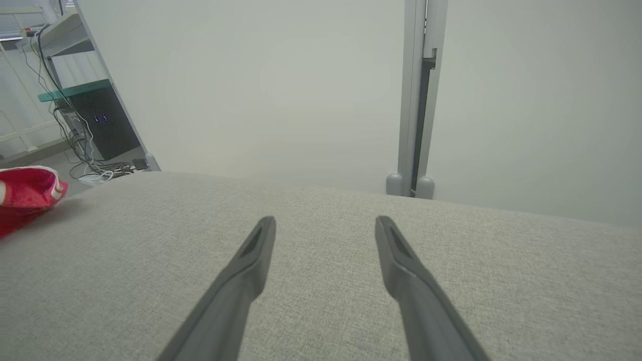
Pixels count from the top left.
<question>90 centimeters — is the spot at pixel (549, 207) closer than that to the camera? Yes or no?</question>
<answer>yes</answer>
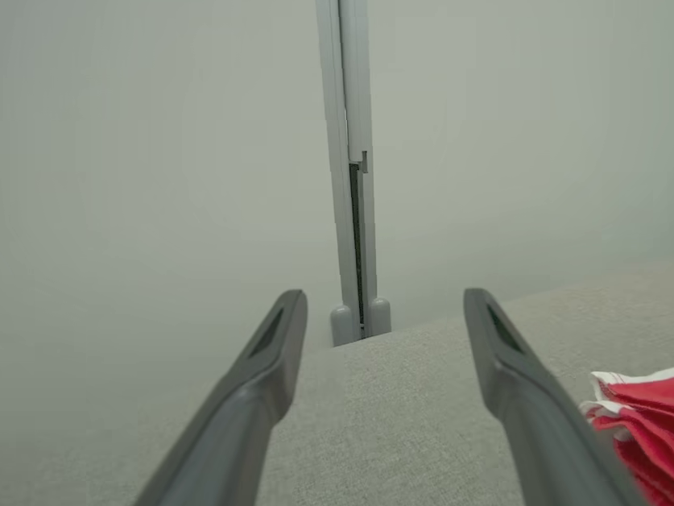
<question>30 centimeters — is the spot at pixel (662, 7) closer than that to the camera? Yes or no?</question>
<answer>no</answer>
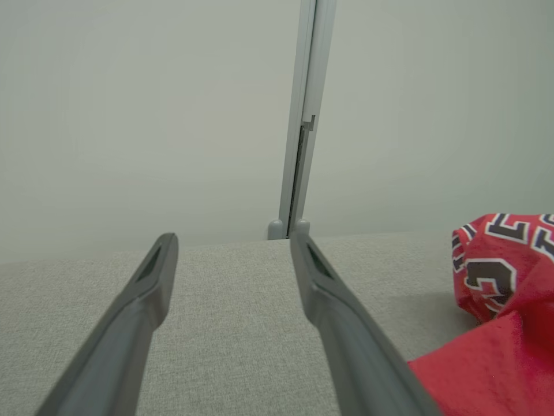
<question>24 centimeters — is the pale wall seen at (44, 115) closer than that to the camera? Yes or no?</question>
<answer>no</answer>
